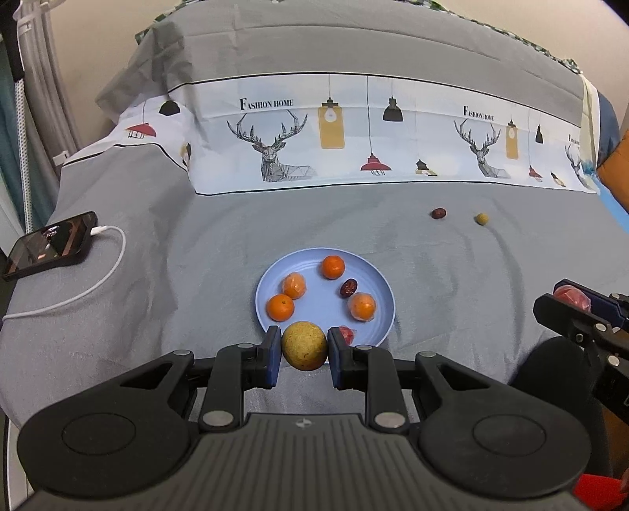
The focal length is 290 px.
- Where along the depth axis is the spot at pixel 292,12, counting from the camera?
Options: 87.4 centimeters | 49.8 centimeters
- 49.8 centimeters
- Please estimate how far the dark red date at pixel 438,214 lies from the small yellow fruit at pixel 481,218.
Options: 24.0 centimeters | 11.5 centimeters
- 11.5 centimeters
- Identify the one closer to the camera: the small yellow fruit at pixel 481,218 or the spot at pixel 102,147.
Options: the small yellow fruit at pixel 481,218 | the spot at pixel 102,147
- the spot at pixel 102,147
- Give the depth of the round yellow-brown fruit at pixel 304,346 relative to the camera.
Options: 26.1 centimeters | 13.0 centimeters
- 13.0 centimeters
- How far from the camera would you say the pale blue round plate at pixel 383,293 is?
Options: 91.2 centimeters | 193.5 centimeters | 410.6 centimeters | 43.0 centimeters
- 43.0 centimeters
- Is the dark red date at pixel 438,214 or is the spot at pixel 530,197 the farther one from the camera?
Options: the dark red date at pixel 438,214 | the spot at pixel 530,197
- the spot at pixel 530,197
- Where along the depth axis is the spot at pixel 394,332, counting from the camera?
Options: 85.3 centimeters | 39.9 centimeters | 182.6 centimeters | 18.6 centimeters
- 39.9 centimeters
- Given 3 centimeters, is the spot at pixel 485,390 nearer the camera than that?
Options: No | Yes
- No
